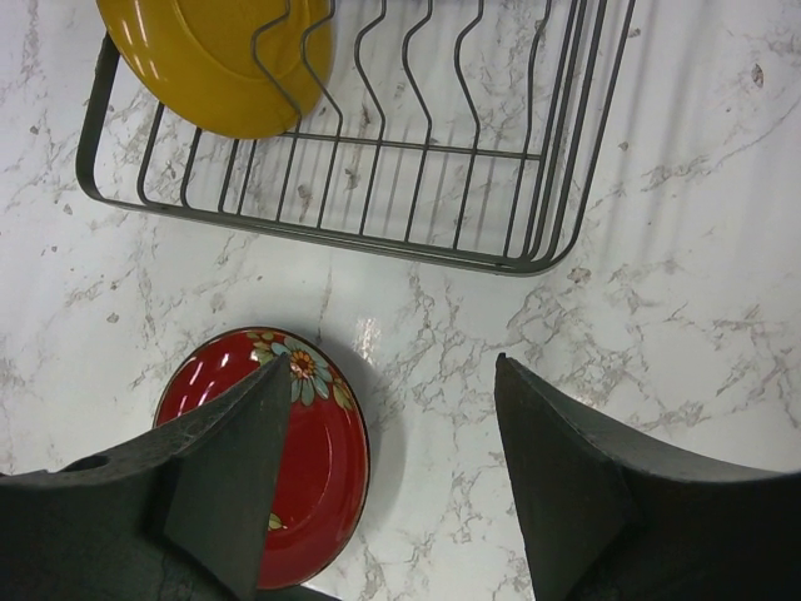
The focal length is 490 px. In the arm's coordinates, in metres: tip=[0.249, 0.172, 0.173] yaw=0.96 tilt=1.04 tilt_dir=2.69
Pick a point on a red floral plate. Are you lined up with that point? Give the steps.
Red floral plate: at (321, 488)
Going straight down, the gripper lands at: (463, 372)
Offset right in the picture ≈ -0.088 m
Offset up in the picture ≈ -0.070 m
Picture right, in the arm's axes = (cos(yaw), sin(yaw)) = (cos(0.96), sin(0.96)) = (0.574, 0.819)
Picture up, in the arm's axes = (-sin(yaw), cos(yaw)) = (-0.819, 0.574)
Move = offset right · picture right + offset up · picture up = -0.088 · (0.574, 0.819) + (-0.070) · (-0.819, 0.574) = (0.007, -0.112) m
Goal = tip + move = (0.249, 0.172) + (0.007, -0.112) = (0.256, 0.060) m
Length of the move = √(0.007² + (-0.112)²) = 0.112 m
Lined up (within 0.02 m)? 0.112 ≥ 0.02, so no
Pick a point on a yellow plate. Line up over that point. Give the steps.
Yellow plate: at (188, 46)
Going straight down, the gripper lands at: (463, 372)
Offset right in the picture ≈ -0.129 m
Offset up in the picture ≈ 0.174 m
Picture right, in the arm's axes = (cos(yaw), sin(yaw)) = (cos(0.96), sin(0.96)) = (0.574, 0.819)
Picture up, in the arm's axes = (-sin(yaw), cos(yaw)) = (-0.819, 0.574)
Move = offset right · picture right + offset up · picture up = -0.129 · (0.574, 0.819) + 0.174 · (-0.819, 0.574) = (-0.217, -0.006) m
Goal = tip + move = (0.249, 0.172) + (-0.217, -0.006) = (0.032, 0.166) m
Length of the move = √((-0.217)² + (-0.006)²) = 0.217 m
Already lined up (within 0.02 m)? 0.217 ≥ 0.02, so no
